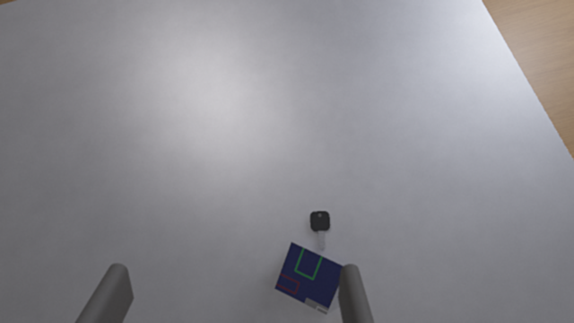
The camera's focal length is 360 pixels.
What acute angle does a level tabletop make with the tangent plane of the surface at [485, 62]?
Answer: approx. 0°
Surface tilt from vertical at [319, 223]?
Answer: approx. 90°
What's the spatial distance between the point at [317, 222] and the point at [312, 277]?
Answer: approx. 6 cm
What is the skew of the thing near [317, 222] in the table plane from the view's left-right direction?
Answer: approx. 89°
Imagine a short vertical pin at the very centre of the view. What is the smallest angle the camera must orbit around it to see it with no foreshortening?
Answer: approx. 70°
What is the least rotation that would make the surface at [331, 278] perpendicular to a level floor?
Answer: approx. 57°
